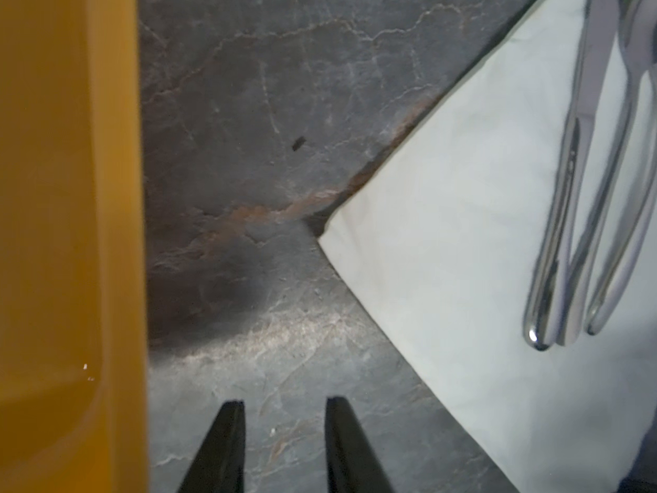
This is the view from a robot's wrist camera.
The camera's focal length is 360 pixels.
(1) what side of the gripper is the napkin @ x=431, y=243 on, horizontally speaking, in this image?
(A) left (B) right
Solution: (B) right
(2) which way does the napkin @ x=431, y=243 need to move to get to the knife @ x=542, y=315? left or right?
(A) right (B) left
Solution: (A) right
